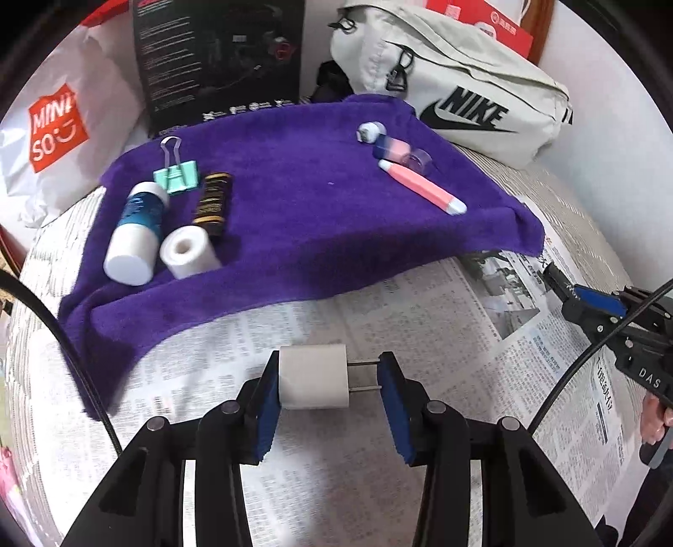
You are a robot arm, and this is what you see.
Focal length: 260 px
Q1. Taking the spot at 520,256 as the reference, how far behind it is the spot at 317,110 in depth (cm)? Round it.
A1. 4

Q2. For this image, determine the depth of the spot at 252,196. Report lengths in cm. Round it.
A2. 19

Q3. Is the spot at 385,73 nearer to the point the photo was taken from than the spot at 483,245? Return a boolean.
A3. false

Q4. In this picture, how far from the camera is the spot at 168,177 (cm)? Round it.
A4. 18

